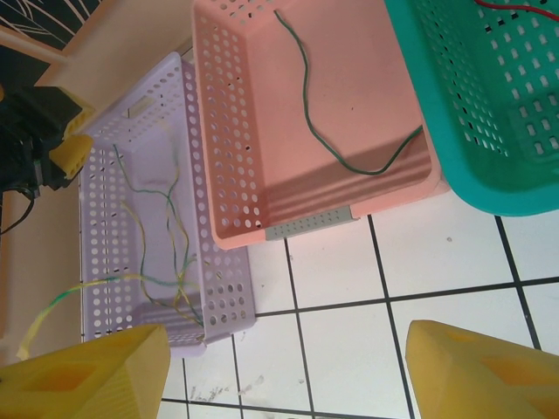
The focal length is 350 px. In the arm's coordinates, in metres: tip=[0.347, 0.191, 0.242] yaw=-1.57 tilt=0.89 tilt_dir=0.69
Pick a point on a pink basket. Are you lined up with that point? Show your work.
Pink basket: pixel (276, 185)
Where the gripper would land if it went straight down: (465, 295)
Gap right in the image: about -0.179 m
Gap up in the image: about 0.119 m
Image right, in the arm's axes = (cos(yaw), sin(yaw)) = (cos(-1.57), sin(-1.57)) = (0.001, -1.000)
Image up, in the arm's axes = (-sin(yaw), cos(yaw)) = (1.000, 0.001)
Move = gap right * image right + gap up * image up = -0.179 * (0.001, -1.000) + 0.119 * (1.000, 0.001) = (0.119, 0.179) m
New position = tip + move = (0.347, 0.191) + (0.119, 0.179) = (0.466, 0.370) m
Distance to move = sqrt(0.119^2 + 0.179^2) = 0.215 m
Lined up (within 0.02 m)? 0.215 >= 0.02, so no
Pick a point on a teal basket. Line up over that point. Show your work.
Teal basket: pixel (484, 65)
Where the gripper would land if it went straight down: (465, 295)
Gap right in the image: about 0.034 m
Gap up in the image: about 0.181 m
Image right, in the arm's axes = (cos(yaw), sin(yaw)) = (cos(-1.57), sin(-1.57)) = (0.001, -1.000)
Image up, in the arm's axes = (-sin(yaw), cos(yaw)) = (1.000, 0.001)
Move = gap right * image right + gap up * image up = 0.034 * (0.001, -1.000) + 0.181 * (1.000, 0.001) = (0.181, -0.034) m
New position = tip + move = (0.347, 0.191) + (0.181, -0.034) = (0.528, 0.157) m
Distance to move = sqrt(0.181^2 + (-0.034)^2) = 0.184 m
Lined up to begin with (within 0.02 m)? 0.184 >= 0.02, so no
